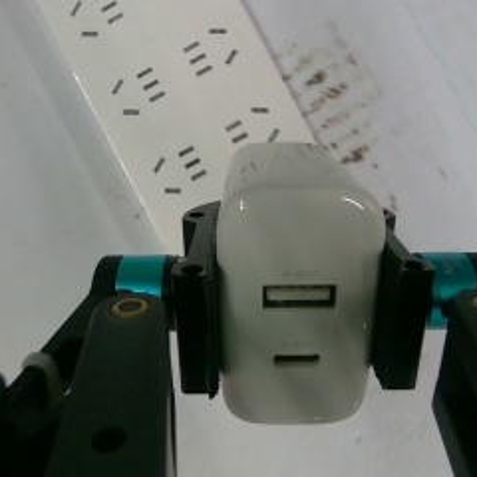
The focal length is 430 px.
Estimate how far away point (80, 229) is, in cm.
23.6
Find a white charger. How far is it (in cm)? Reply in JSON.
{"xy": [299, 225], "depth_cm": 8.3}
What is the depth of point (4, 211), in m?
0.237
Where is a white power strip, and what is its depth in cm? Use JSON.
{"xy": [187, 96], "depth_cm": 20.3}
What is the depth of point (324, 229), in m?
0.084
